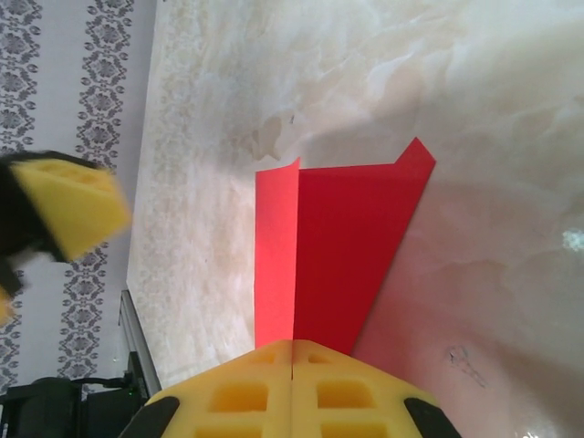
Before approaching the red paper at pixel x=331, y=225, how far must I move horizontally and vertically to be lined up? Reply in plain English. Approximately 1.2 cm to the right and 2.0 cm up.
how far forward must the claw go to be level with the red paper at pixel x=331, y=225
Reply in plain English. 3.7 cm along the approach axis.
